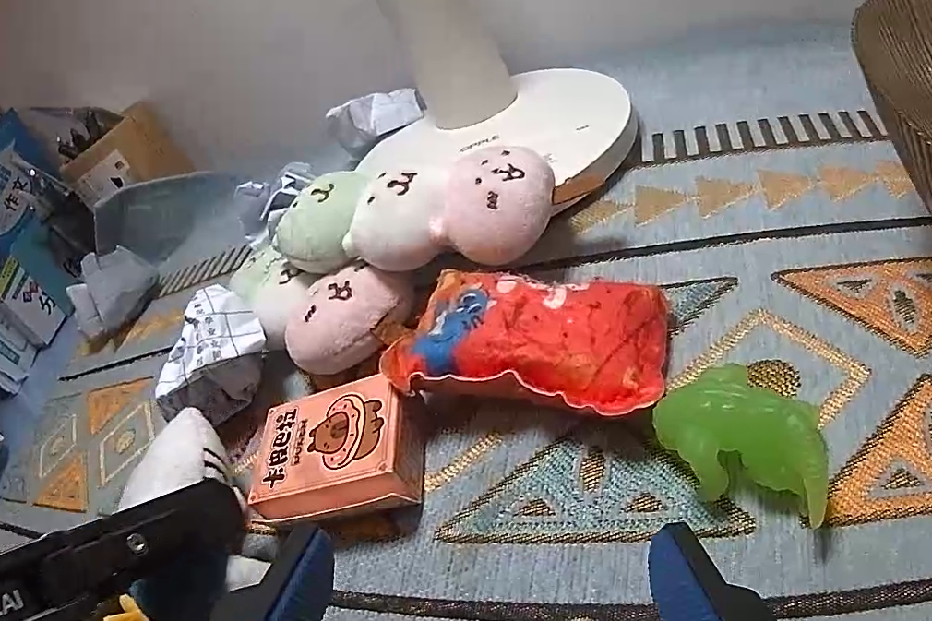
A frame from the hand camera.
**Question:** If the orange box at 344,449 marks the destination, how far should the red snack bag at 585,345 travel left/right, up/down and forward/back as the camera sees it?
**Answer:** left by 0.071 m, down by 0.031 m and forward by 0.011 m

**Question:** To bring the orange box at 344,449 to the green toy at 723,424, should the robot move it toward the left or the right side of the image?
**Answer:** right

